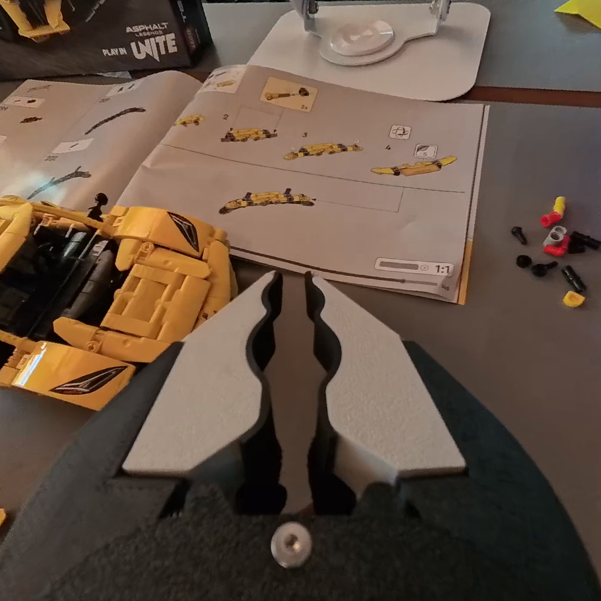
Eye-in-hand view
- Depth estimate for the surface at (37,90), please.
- Maybe 0.405 m.
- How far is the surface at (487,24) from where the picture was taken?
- It's about 0.337 m away.
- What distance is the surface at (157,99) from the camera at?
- Around 0.323 m.
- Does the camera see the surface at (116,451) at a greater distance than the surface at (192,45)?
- No.
